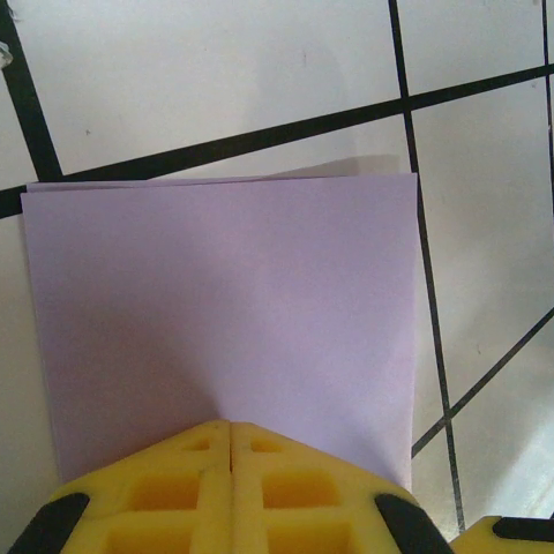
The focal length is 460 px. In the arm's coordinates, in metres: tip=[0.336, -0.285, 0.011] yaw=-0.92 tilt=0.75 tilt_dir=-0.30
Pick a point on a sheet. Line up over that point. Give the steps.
Sheet: at (221, 312)
Where the gripper would land: (220, 443)
Gap right in the picture ≈ 0.000 m
Gap up in the picture ≈ 0.028 m
Picture right, in the arm's axes = (cos(yaw), sin(yaw)) = (cos(-0.92), sin(-0.92)) = (0.606, -0.796)
Picture up, in the arm's axes = (-sin(yaw), cos(yaw)) = (0.796, 0.606)
Move = gap right × picture right + gap up × picture up = 0.000 × (0.606, -0.796) + 0.028 × (0.796, 0.606) = (0.022, 0.017) m
New position = tip + move = (0.336, -0.285) + (0.022, 0.017) = (0.358, -0.268) m
Length of the move = √(0.022² + 0.017²) = 0.028 m
Lined up already (within 0.02 m)? 0.028 ≥ 0.02, so no
